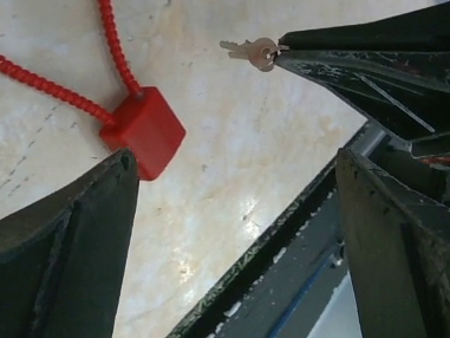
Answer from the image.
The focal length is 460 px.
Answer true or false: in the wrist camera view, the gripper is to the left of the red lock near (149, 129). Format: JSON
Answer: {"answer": "false"}
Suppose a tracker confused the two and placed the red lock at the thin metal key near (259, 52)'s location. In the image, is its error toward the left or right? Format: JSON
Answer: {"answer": "right"}
